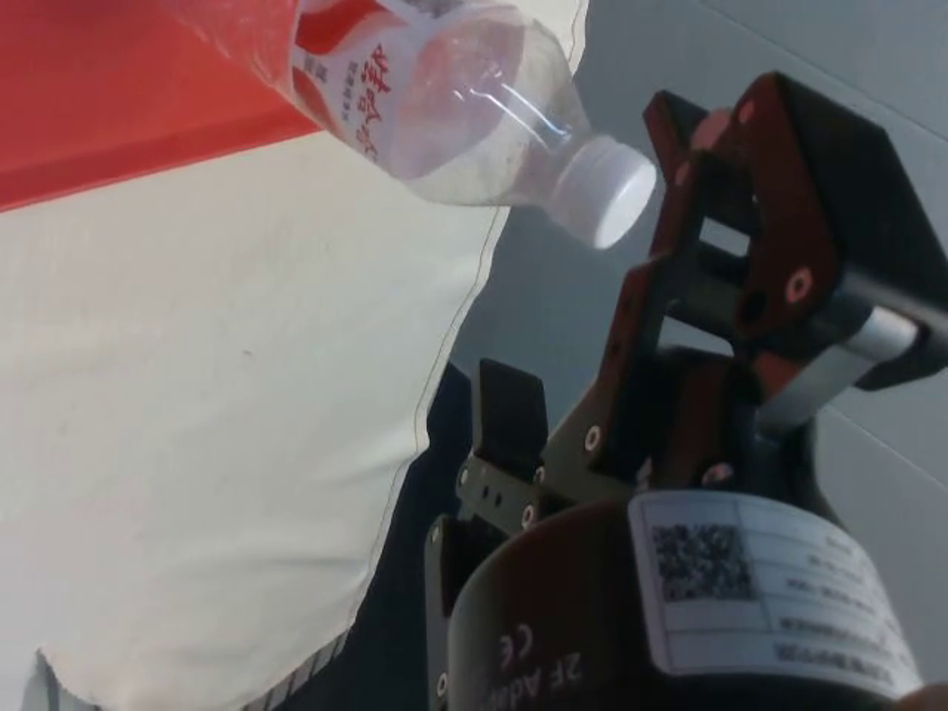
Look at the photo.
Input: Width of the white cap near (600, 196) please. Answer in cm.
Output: approximately 2.9 centimeters
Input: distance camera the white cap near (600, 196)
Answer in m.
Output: approximately 0.272 meters
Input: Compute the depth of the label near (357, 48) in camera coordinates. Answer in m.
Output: approximately 0.287 meters
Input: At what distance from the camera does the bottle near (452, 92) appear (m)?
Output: approximately 0.277 meters
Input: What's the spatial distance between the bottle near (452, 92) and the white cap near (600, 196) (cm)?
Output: approximately 5.6 centimeters
